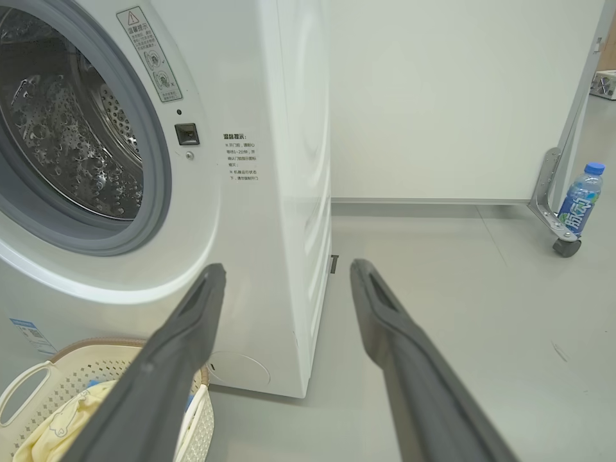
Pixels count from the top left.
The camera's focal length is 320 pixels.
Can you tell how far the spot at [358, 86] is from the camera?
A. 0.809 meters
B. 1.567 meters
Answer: A. 0.809 meters
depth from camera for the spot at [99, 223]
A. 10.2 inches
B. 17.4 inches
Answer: B. 17.4 inches
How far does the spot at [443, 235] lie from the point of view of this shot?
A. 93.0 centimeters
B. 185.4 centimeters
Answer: A. 93.0 centimeters
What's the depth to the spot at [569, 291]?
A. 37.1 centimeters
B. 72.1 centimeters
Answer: B. 72.1 centimeters
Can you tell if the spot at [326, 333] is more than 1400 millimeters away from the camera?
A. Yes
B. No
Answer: B. No
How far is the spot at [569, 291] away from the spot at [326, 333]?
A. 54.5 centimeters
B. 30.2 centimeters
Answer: A. 54.5 centimeters
